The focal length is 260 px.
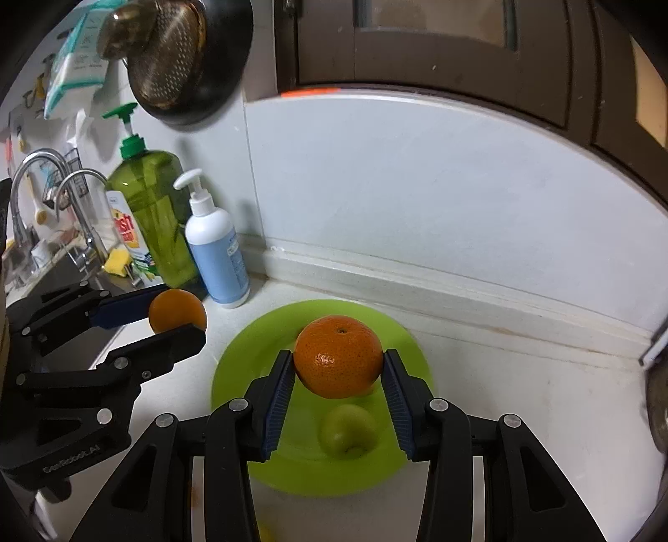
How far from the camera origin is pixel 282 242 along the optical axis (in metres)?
0.35

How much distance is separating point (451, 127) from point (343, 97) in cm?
10.5

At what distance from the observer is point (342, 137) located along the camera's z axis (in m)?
0.23

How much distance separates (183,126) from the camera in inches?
10.18

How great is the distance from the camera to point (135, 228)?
0.23 metres

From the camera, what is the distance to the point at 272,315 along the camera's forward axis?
0.987ft

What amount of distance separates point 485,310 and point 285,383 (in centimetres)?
28.1

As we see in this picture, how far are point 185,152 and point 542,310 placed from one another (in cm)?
54.0

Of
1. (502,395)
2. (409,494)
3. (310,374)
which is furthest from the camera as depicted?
(502,395)

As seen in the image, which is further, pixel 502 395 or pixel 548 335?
pixel 548 335

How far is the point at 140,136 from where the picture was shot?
283 mm

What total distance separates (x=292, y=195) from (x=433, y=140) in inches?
6.81

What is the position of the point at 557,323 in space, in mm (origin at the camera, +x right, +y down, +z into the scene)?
(298, 50, 251)

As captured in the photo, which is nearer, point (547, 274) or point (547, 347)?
point (547, 274)

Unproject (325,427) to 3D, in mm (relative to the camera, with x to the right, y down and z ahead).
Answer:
(-10, 112, 182)

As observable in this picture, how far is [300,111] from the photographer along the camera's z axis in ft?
0.71

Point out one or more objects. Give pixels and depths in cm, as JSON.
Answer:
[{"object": "green plate", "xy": [234, 375], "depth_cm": 24.4}, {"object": "white counter", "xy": [522, 396], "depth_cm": 22.4}, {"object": "soap bottles", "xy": [215, 246], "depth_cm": 26.4}, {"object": "green apple", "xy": [349, 432], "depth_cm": 17.2}]

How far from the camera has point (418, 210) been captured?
0.833 ft
